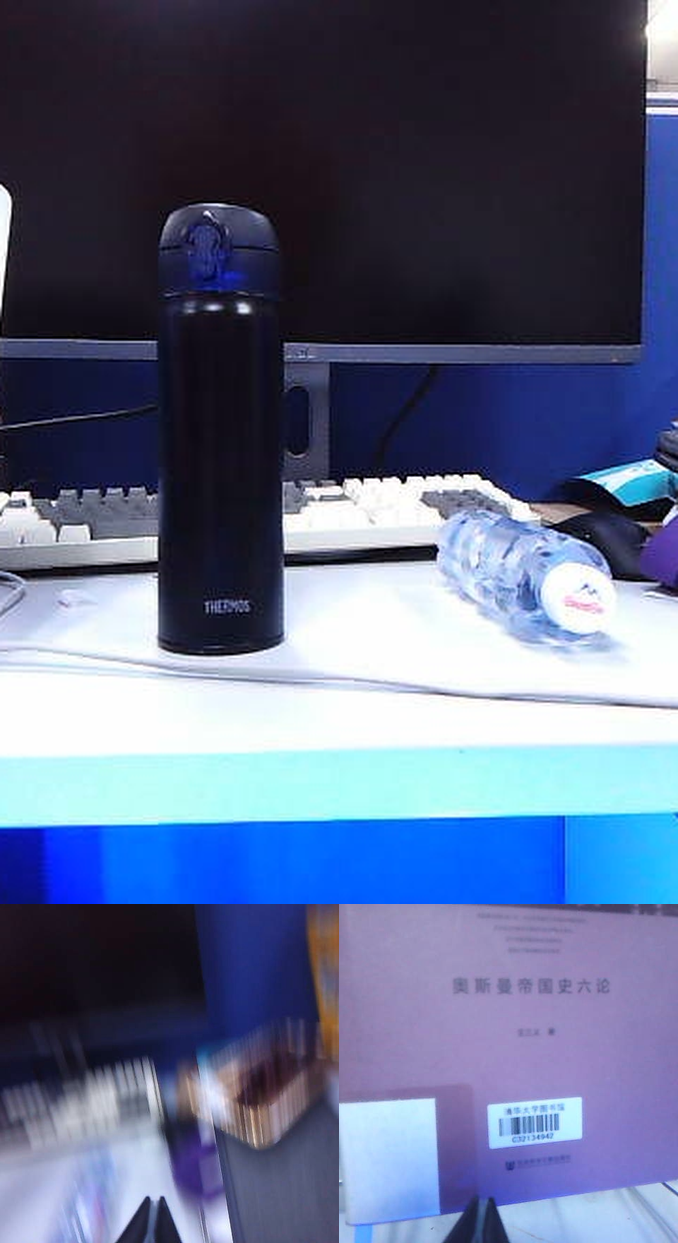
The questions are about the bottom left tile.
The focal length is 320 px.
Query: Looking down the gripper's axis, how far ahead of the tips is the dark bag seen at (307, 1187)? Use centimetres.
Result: 16.9 centimetres
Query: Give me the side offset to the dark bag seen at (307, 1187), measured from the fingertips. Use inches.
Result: 5.4 inches right
